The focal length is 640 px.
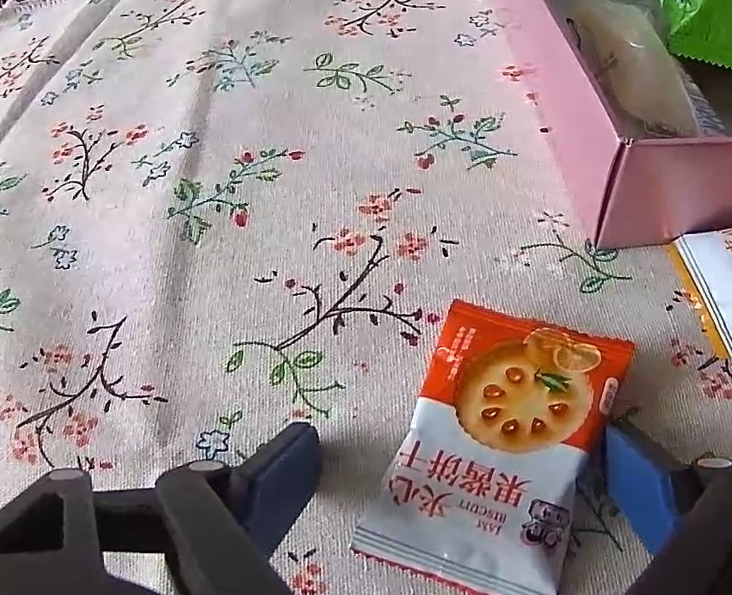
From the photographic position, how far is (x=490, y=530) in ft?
0.458

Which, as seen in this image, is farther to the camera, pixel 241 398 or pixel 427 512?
pixel 241 398

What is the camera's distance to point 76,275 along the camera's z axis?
210 mm

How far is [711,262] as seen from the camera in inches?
6.76

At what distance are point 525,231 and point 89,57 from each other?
243 mm

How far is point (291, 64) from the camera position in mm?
267

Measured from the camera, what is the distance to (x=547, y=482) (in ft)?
0.466

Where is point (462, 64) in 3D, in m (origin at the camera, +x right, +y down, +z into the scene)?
(0.039, -0.099, 0.257)

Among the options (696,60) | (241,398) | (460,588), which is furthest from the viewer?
(696,60)

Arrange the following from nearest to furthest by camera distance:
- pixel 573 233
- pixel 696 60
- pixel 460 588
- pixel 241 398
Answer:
pixel 460 588
pixel 241 398
pixel 573 233
pixel 696 60

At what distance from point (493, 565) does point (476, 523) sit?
11 millimetres

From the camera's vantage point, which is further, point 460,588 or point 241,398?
point 241,398

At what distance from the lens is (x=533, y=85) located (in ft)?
0.775

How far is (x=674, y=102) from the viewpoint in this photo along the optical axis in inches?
7.97

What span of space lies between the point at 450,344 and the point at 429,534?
5.0 centimetres

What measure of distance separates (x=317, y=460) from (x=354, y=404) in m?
0.024

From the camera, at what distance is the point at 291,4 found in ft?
0.977

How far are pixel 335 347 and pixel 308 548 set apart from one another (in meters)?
0.058

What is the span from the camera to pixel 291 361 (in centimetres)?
18.2

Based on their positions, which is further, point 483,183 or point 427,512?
point 483,183

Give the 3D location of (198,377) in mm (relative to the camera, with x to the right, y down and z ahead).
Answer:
(-49, 23, 182)

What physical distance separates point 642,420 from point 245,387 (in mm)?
110

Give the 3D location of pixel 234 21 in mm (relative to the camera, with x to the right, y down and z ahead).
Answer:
(-69, -136, 293)
